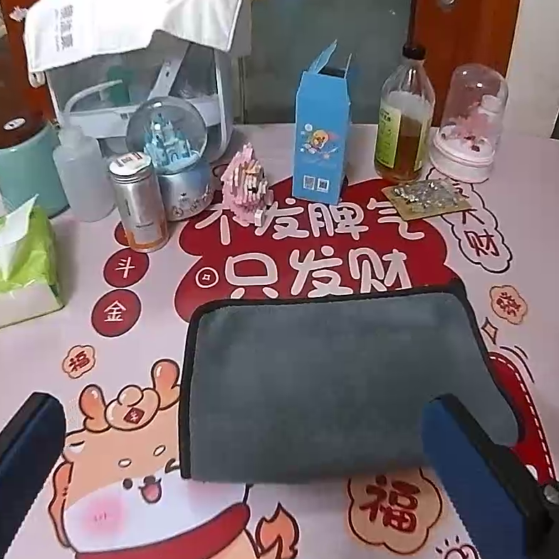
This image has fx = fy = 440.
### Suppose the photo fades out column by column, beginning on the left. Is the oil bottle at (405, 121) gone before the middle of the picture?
no

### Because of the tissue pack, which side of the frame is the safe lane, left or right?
right

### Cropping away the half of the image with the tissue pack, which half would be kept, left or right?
right

